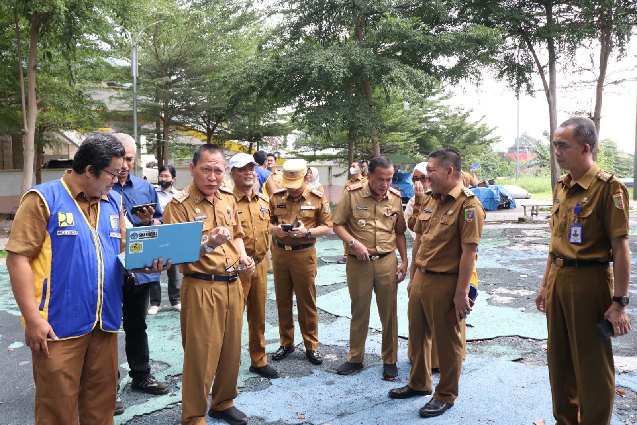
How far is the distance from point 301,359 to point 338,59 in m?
10.8

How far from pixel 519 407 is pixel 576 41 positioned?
1401 cm

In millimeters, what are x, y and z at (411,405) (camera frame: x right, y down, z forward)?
(662, 1377, 3473)

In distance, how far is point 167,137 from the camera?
19750 mm

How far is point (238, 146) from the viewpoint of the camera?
910 inches

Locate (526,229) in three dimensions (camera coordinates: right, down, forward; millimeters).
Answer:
(5279, 439, 12336)

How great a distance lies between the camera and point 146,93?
18344mm

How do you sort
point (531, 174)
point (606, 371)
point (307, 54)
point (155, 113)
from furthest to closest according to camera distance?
point (531, 174), point (155, 113), point (307, 54), point (606, 371)

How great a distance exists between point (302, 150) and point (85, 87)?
8.98m

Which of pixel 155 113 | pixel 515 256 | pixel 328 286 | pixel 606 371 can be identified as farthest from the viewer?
pixel 155 113

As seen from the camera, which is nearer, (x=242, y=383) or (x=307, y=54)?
(x=242, y=383)

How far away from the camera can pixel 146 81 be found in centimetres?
1838

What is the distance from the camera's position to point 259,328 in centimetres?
411

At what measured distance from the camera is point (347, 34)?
16516 millimetres

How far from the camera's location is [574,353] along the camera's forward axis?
285 cm

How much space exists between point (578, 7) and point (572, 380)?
47.8 ft

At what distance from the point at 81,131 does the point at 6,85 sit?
5.23 metres

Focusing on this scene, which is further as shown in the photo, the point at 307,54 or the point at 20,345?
the point at 307,54

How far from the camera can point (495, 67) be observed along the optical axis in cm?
1600

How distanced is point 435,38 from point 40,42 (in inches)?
449

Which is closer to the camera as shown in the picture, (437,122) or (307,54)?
(307,54)

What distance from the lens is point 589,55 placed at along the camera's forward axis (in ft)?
48.4

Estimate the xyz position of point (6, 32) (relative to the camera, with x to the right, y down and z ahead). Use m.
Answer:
(-8.88, -5.11, 13.84)
